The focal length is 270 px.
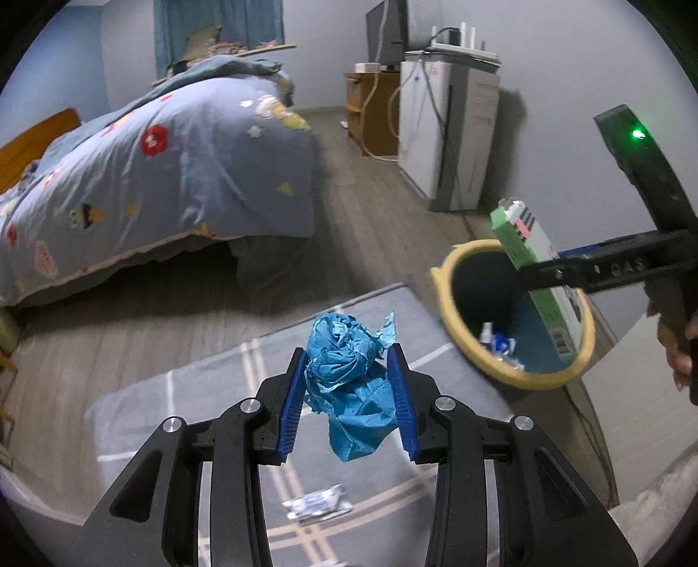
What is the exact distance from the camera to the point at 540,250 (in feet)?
0.544

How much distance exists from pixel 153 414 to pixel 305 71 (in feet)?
10.337

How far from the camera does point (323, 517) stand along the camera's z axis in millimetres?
186

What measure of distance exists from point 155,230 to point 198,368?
428 mm

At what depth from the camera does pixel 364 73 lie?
105.4cm

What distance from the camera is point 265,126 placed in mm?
447

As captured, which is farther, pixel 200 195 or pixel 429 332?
pixel 200 195

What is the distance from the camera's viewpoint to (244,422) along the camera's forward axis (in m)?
0.066

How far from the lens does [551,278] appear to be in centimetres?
13.9

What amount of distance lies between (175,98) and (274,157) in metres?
0.331

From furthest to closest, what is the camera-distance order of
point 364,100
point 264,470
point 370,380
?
1. point 364,100
2. point 264,470
3. point 370,380

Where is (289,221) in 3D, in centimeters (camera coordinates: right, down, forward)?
(-13.2, -14.8, 57.1)

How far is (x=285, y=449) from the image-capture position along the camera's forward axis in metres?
0.065

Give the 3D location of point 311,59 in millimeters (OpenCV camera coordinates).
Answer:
(-403, -2428, 2064)

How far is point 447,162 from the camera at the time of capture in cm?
82.3

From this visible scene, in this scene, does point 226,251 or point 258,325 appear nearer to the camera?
point 258,325

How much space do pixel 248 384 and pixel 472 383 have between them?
0.259 meters

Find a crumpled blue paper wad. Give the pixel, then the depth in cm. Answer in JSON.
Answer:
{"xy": [349, 380], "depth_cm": 11.1}
